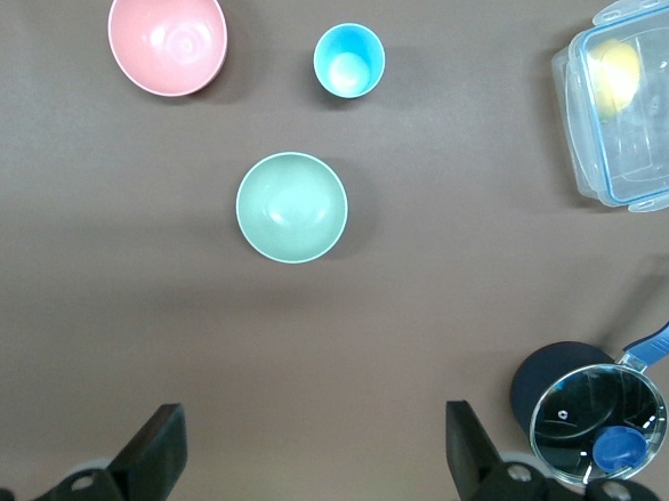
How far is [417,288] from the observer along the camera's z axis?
606 millimetres

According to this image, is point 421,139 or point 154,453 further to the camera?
point 421,139

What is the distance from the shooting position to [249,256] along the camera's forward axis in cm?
60.6

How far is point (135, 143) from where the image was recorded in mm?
579

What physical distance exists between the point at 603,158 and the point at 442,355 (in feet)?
1.075

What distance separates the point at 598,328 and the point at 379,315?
1.021 feet

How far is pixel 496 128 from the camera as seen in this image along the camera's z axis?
0.560 meters

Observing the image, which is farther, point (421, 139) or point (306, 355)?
point (306, 355)

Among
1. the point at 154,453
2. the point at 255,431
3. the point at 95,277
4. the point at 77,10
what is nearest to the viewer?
the point at 154,453

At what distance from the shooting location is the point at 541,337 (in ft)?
2.022

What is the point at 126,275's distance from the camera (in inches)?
24.22

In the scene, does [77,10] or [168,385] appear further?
[168,385]

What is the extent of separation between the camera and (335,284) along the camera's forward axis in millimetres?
610

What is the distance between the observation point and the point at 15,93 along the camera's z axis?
0.570m

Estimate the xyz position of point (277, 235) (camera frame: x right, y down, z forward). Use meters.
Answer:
(-0.073, -0.019, 0.574)

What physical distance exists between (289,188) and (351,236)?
10.5 cm

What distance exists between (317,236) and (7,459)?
1.910 ft

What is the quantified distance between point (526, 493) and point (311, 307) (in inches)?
20.75

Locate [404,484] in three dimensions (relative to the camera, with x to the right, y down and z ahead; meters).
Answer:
(0.107, 0.357, 0.669)

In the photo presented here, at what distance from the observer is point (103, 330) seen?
632mm

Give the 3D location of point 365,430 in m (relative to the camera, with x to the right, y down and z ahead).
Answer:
(0.047, 0.267, 0.652)

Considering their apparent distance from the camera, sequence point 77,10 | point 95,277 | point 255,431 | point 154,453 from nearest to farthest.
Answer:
1. point 154,453
2. point 77,10
3. point 95,277
4. point 255,431

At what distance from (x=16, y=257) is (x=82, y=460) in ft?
1.042
